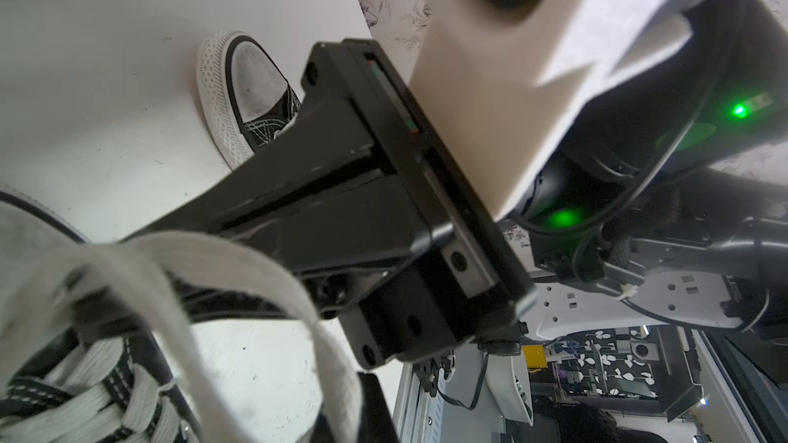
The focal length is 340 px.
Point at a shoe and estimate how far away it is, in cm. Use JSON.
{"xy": [249, 99], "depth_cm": 22.6}
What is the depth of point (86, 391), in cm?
11.8
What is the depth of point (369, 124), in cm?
9.1
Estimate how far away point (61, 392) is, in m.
0.115
